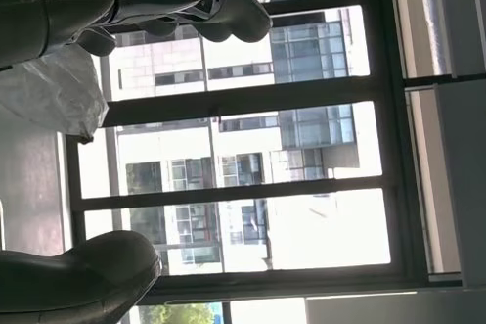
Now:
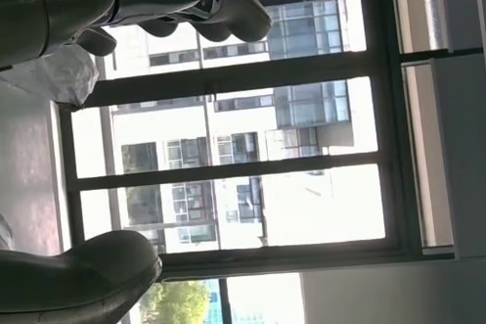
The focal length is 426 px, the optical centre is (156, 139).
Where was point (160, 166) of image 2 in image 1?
[164, 186]
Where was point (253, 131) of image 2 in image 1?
[258, 152]
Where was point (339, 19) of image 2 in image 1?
[344, 41]
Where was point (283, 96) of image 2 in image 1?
[288, 117]
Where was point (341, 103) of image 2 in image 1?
[346, 124]
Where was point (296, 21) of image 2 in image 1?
[301, 42]
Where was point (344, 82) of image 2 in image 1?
[349, 105]
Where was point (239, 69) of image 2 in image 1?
[244, 92]
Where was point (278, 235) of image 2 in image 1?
[281, 256]
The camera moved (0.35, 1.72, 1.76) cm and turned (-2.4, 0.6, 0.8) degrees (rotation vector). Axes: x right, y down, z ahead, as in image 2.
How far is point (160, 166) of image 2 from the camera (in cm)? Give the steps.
In image 1: (164, 186)
Lens distortion: small
Without the rotation = (164, 186) rotated by (2.4, -0.6, -0.8) degrees = (160, 168)
Disparity in y = 168 − 166 = 2 px, too small to triangulate
Estimated depth ≈ 321.9 cm
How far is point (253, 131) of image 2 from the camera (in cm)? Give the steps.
In image 1: (258, 152)
Lens distortion: small
Without the rotation = (258, 152) rotated by (2.4, -0.6, -0.8) degrees = (253, 133)
Disparity in y = 133 − 131 = 2 px, too small to triangulate
Estimated depth ≈ 309.5 cm
